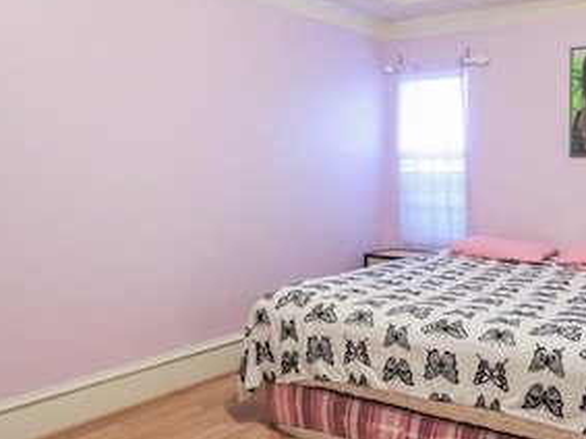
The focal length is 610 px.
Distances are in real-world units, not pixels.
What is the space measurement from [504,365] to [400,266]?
153 centimetres

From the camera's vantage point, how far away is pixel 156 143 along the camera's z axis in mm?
3440

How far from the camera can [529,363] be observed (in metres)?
2.13

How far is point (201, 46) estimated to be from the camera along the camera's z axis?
361cm

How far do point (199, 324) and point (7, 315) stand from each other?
1031mm

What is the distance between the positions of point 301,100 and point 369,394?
7.27 feet

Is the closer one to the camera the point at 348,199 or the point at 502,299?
the point at 502,299

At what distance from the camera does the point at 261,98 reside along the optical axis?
12.9 feet

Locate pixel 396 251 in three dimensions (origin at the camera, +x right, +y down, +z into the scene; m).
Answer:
(0.80, 0.24, 4.59)

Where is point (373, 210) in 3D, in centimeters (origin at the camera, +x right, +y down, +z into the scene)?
(66, -8, 481)

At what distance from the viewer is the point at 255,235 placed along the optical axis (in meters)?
3.98

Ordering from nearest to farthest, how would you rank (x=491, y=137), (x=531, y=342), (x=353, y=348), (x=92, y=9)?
(x=531, y=342)
(x=353, y=348)
(x=92, y=9)
(x=491, y=137)

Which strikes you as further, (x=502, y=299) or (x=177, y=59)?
(x=177, y=59)

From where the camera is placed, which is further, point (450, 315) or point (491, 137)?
point (491, 137)

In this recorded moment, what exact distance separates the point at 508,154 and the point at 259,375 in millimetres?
2313

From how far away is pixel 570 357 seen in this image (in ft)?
6.71

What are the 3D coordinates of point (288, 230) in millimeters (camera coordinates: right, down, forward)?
(3, 70, 4169)

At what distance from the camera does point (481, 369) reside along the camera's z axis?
225 centimetres

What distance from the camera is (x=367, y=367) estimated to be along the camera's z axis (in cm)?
259

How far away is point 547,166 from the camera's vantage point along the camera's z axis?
3897 mm

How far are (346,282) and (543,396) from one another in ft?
4.26

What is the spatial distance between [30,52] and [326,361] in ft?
6.17

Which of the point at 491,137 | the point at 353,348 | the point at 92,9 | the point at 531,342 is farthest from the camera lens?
the point at 491,137
